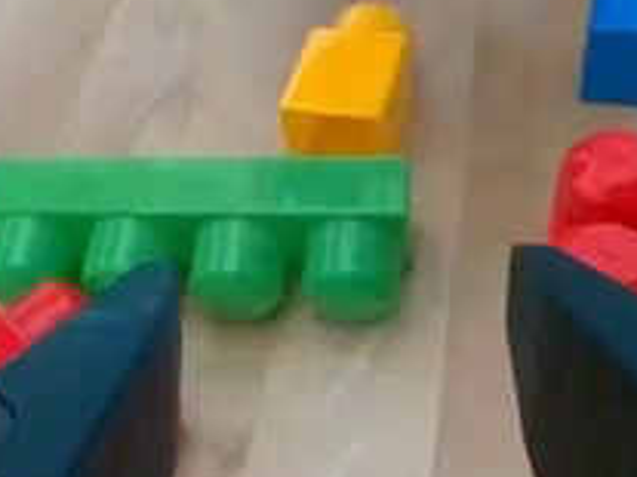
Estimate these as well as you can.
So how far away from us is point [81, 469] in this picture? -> approx. 0.065 m
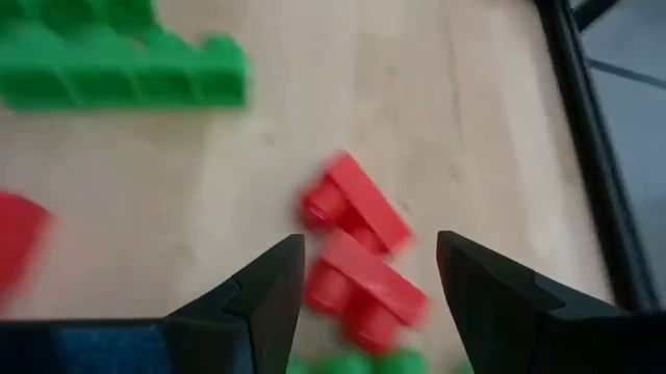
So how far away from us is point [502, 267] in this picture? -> approx. 0.079 m
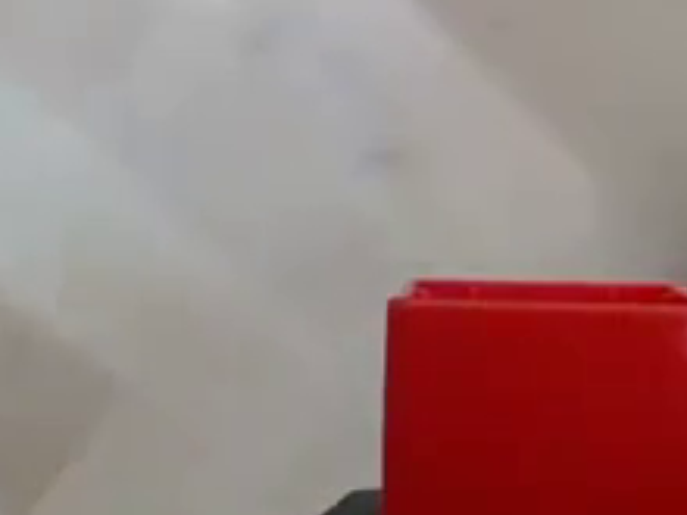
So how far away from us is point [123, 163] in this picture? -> approx. 0.287 m
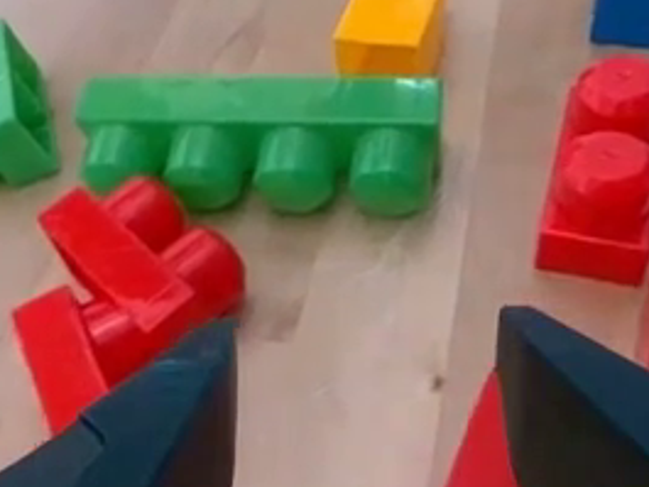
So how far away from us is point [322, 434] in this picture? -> approx. 0.226 m
